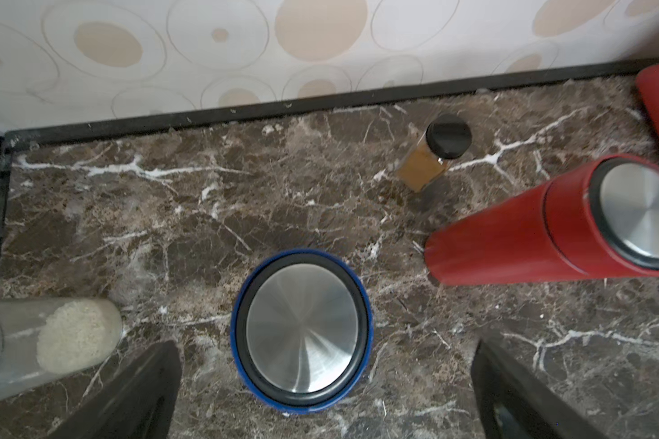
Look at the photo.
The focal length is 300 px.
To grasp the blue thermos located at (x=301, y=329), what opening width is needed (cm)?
approximately 6.3 cm
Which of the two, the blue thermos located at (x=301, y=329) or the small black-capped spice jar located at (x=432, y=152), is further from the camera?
the small black-capped spice jar
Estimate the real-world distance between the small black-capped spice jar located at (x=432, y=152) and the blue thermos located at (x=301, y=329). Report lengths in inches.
approximately 9.1 in
